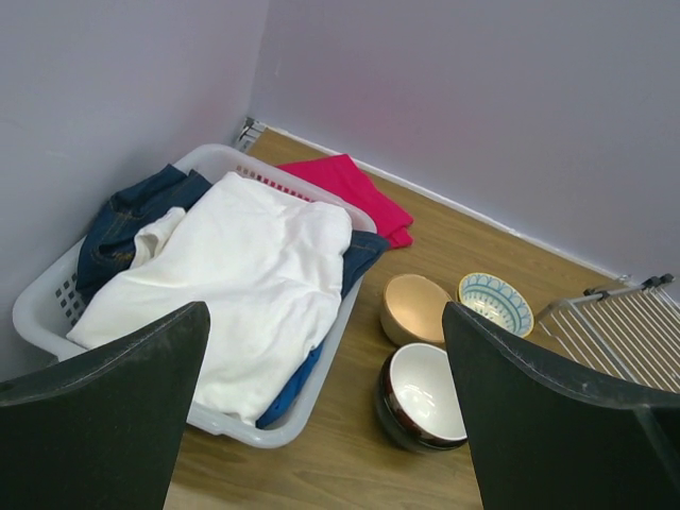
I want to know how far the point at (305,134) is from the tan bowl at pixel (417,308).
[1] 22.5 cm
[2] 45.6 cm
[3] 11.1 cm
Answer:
2
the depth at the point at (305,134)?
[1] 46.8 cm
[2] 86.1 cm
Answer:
2
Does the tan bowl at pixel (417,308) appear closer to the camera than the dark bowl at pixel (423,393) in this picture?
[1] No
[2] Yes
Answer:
1
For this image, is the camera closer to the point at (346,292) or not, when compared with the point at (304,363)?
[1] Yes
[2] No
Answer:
2
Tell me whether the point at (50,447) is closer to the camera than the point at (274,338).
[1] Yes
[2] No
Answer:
1
